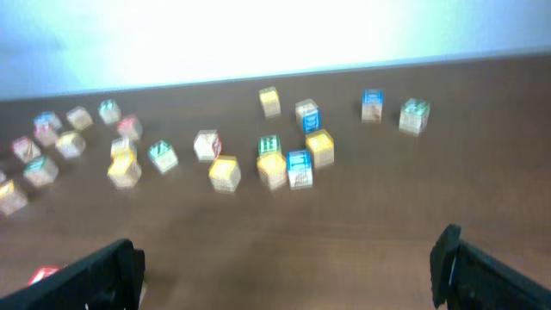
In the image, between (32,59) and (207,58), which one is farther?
(32,59)

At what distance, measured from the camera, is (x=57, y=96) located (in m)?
0.757

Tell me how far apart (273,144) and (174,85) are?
0.405m

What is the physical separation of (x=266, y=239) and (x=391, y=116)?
0.288 metres

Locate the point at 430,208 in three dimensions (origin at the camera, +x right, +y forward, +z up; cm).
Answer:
(17.9, 31.4, -6.2)

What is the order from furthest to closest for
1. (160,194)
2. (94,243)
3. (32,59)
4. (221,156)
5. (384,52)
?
1. (32,59)
2. (384,52)
3. (221,156)
4. (160,194)
5. (94,243)

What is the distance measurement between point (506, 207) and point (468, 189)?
0.124 ft

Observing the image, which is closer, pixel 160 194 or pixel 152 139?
pixel 160 194

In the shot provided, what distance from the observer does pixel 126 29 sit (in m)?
0.612

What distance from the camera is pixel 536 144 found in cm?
36.0

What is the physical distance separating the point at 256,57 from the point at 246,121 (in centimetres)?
18.6

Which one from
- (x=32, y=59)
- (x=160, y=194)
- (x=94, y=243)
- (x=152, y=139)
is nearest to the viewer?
(x=94, y=243)

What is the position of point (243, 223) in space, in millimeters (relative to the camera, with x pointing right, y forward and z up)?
(-36, 342, -85)

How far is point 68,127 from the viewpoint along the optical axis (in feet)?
2.007

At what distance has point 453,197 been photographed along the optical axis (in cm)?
32.1

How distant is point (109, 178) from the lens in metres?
0.452

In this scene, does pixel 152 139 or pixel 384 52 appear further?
pixel 384 52

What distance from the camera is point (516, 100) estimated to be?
0.434 metres

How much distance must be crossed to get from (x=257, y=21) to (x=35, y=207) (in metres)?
0.504

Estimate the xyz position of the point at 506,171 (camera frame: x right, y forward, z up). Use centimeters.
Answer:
(28.4, 33.6, -2.2)

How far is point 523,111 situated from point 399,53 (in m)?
0.240

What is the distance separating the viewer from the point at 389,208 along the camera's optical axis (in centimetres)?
32.3

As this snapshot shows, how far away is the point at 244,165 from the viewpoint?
422mm
